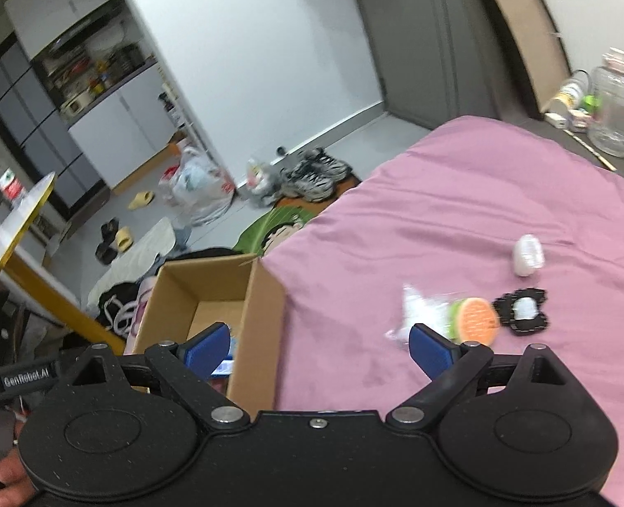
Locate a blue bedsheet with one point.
Not visible
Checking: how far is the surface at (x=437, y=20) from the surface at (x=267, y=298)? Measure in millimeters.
1178
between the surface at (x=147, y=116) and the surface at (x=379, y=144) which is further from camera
surface at (x=147, y=116)
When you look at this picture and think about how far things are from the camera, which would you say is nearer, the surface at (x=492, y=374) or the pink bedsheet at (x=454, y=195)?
surface at (x=492, y=374)
